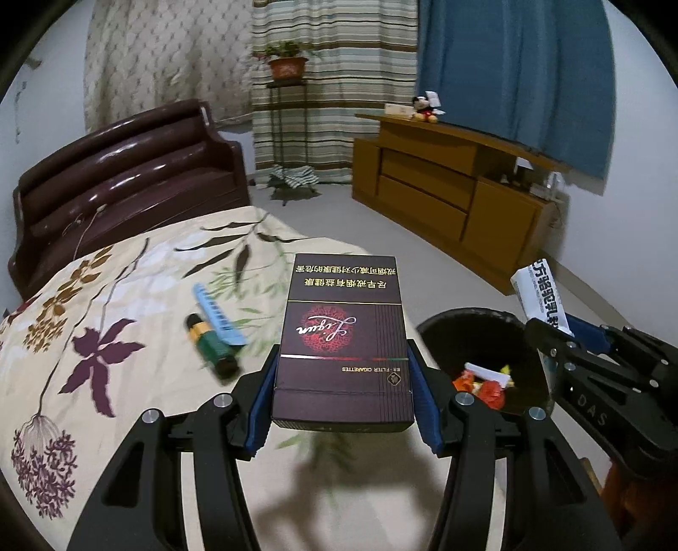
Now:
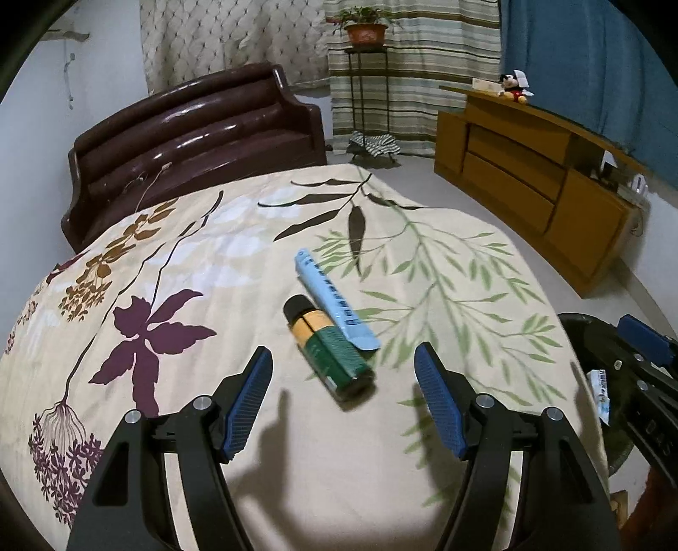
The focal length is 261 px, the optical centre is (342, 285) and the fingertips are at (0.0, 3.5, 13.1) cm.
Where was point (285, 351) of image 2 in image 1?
[187, 352]
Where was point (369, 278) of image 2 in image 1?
[245, 299]
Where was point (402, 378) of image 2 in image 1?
[259, 362]
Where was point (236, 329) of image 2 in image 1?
[158, 343]
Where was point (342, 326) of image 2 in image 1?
[217, 330]
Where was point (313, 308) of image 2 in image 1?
[201, 321]
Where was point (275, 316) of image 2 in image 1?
[182, 330]
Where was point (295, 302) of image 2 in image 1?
[191, 318]
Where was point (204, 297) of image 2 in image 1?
[136, 323]
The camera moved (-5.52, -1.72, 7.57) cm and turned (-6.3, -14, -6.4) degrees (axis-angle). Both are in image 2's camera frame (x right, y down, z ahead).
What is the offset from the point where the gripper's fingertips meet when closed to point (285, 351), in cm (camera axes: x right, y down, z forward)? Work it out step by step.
In image 1: (187, 352)
Lens distortion: too large to triangulate
Depth: about 15.5 cm
Right of the camera: about -3.6 cm
Down from the camera: about 4.1 cm
Offset = (right, down, depth) - fingertips = (-3.6, 4.1, 15.5) - (0.0, 3.5, 13.1) = (-3.6, 0.6, 2.4) cm
Between the fingers? no
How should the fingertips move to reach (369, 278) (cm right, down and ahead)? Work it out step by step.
In image 1: (245, 299)
Lens distortion: too large to triangulate
Depth: about 19.4 cm
Right of the camera = (x - centre x) * depth / focal length = (369 - 342) * 19.4 / 261 = 2.0 cm
Down from the camera = (y - centre y) * depth / focal length = (278 - 285) * 19.4 / 261 = -0.5 cm
Offset = (right, down, depth) - fingertips = (2.0, -0.5, 19.4) - (0.0, 3.5, 13.1) = (2.0, -4.0, 6.3) cm
Between the fingers? no
